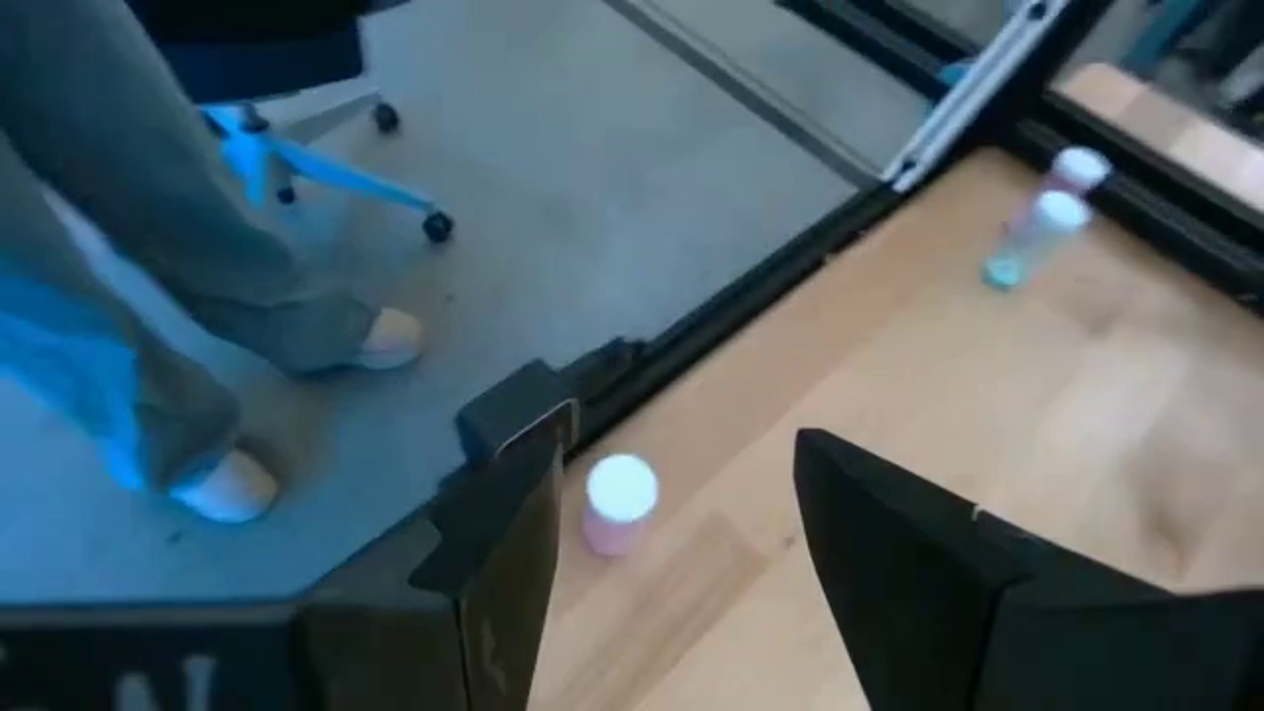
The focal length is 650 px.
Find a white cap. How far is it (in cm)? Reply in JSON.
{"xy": [621, 476], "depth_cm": 24.5}
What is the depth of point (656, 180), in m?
1.60
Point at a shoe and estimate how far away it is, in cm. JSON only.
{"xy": [230, 496], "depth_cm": 103.5}
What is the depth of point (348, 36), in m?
0.92
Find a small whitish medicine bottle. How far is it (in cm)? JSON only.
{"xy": [1059, 216], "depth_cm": 35.4}
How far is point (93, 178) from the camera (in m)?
0.72
